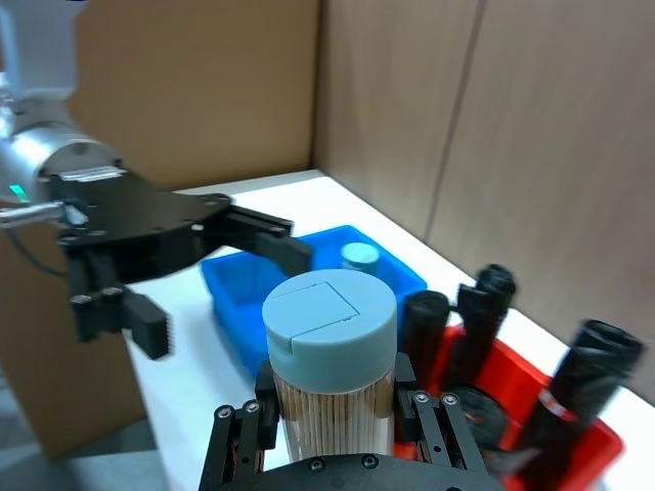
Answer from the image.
Give me the depth of the pale grey-blue lid at (331, 322). A rough figure will do. Say it as you would aloud.
thirteen centimetres
Would a 1.9 centimetres slot accommodate the pale grey-blue lid at (331, 322) widthwise? Write 1 for yes and 0 for no.
0
